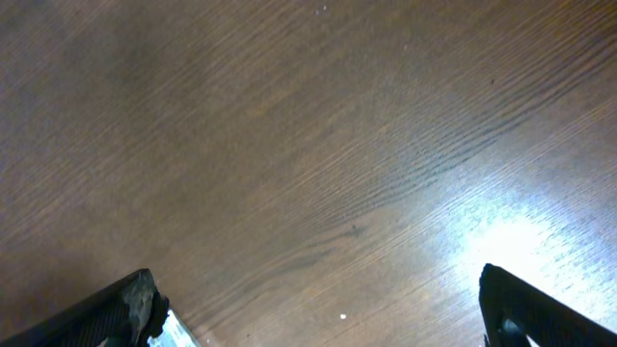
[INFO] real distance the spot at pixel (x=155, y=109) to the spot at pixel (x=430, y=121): 0.232 metres.
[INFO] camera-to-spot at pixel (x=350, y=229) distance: 0.278 metres.
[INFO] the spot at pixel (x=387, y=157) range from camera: 0.266 metres.
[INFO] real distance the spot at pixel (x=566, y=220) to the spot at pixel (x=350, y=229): 0.189 metres.
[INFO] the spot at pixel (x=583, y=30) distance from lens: 0.244 metres.
